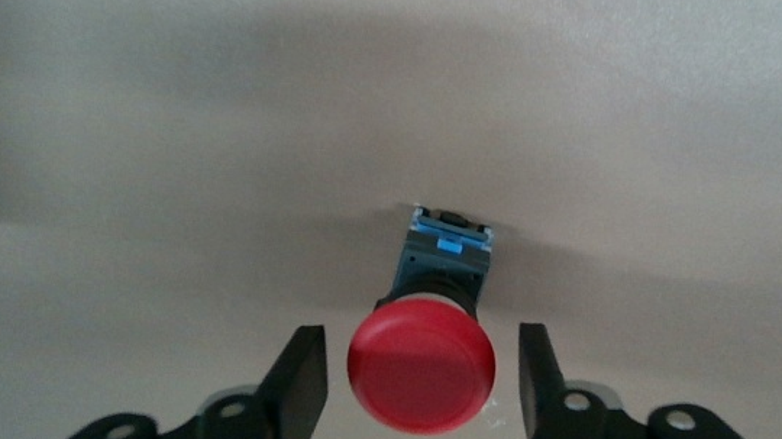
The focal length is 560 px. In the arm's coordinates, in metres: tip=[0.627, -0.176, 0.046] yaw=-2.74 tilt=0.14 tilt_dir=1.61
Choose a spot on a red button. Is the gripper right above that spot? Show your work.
Red button: at (422, 368)
Spot straight below the gripper: (422, 353)
Gap right in the picture ~ 0.003 m
Gap up in the picture ~ 0.009 m (measured parallel to the ground, though from here the point appears below the landing spot)
Picture right, in the arm's axes = (cos(yaw), sin(yaw)) = (cos(-2.74), sin(-2.74)) = (-0.920, -0.391)
Picture up, in the arm's axes = (-sin(yaw), cos(yaw)) = (0.391, -0.920)
Move = gap right * picture right + gap up * picture up = 0.003 * (-0.920, -0.391) + 0.009 * (0.391, -0.920) = (0.001, -0.009) m
Goal = tip + move = (0.627, -0.176) + (0.001, -0.009) = (0.628, -0.185) m
Length of the move = sqrt(0.001**2 + (-0.009)**2) = 0.009 m
Lined up (within 0.02 m)? 0.009 < 0.02, so yes
